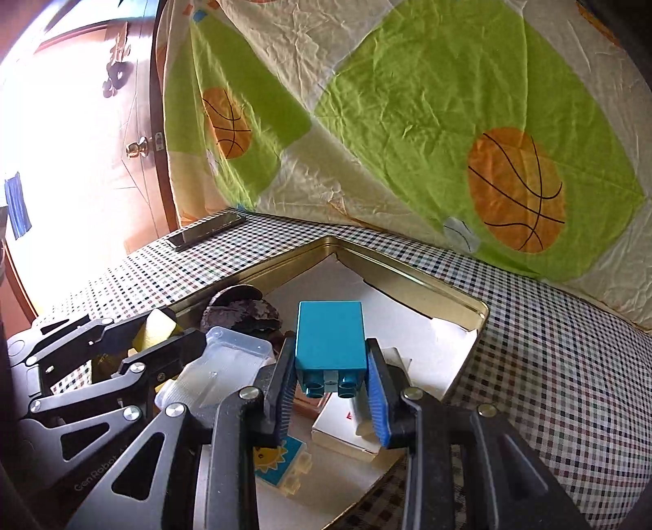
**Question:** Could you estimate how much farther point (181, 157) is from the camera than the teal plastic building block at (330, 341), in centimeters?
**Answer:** roughly 37.9 cm

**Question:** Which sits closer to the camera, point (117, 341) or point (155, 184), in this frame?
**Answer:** point (117, 341)

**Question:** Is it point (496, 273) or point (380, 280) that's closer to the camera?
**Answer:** point (380, 280)

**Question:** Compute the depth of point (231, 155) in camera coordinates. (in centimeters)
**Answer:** roughly 42.3 cm

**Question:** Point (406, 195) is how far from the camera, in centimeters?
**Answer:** roughly 34.2 cm

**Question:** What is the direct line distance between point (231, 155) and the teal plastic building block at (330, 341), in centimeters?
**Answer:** roughly 45.8 cm

